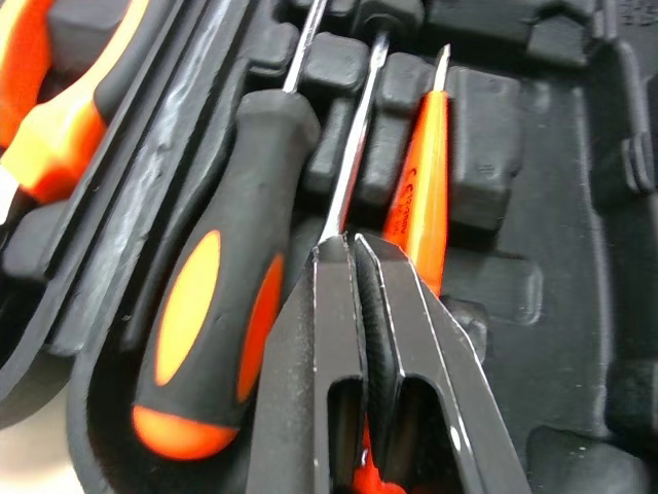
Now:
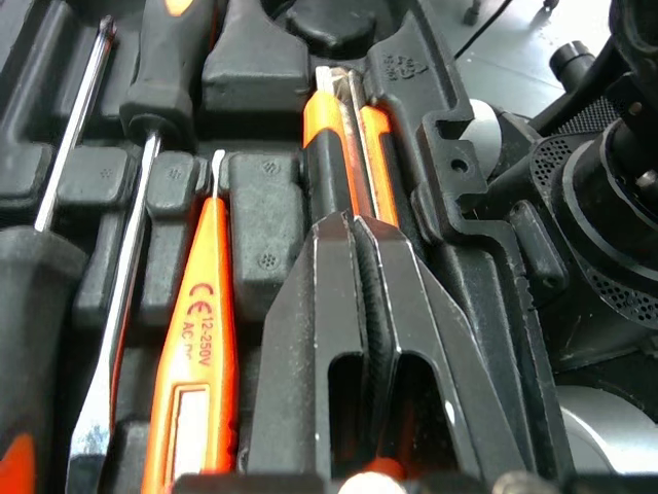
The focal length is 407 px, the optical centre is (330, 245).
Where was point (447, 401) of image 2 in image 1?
on the gripper
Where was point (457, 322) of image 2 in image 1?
on the gripper
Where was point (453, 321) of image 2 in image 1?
on the gripper
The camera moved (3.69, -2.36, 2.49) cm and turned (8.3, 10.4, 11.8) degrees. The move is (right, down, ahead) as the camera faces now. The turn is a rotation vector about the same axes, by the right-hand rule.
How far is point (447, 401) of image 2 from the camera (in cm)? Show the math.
Same point in image 1: it moves with the camera, so can't triangulate
Estimated depth ≈ 5.5 cm
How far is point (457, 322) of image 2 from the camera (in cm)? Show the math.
Same point in image 1: it moves with the camera, so can't triangulate
Estimated depth ≈ 6.4 cm
